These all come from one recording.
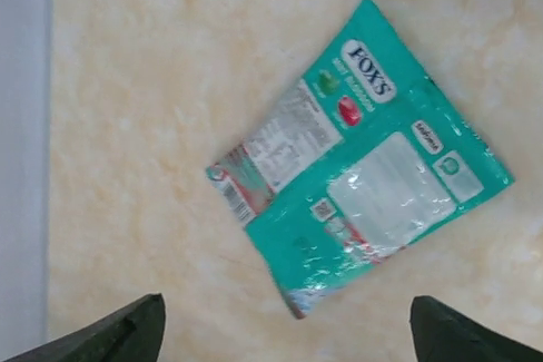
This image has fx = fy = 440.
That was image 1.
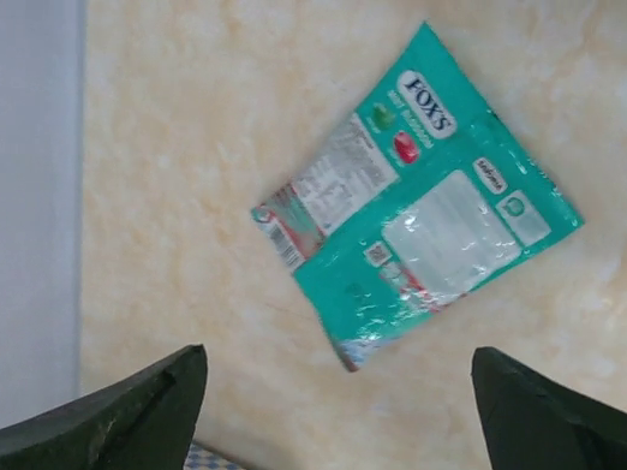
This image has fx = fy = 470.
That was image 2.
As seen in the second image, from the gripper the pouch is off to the right.
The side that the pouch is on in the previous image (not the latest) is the right.
